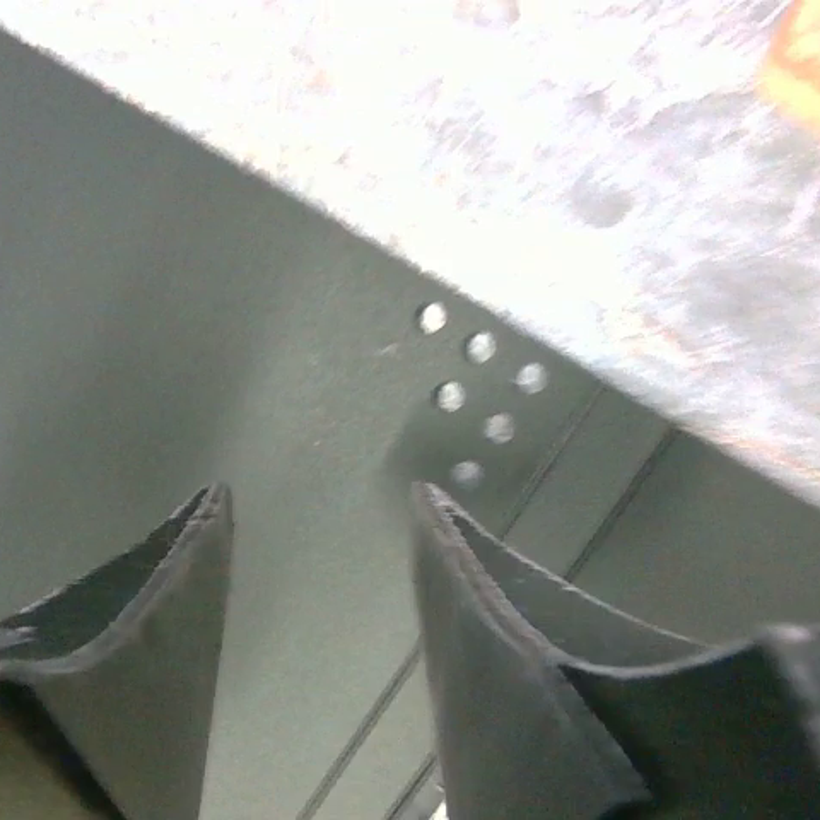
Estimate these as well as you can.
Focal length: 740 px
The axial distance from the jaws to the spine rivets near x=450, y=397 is 5 cm.
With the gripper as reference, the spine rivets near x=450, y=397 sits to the right.
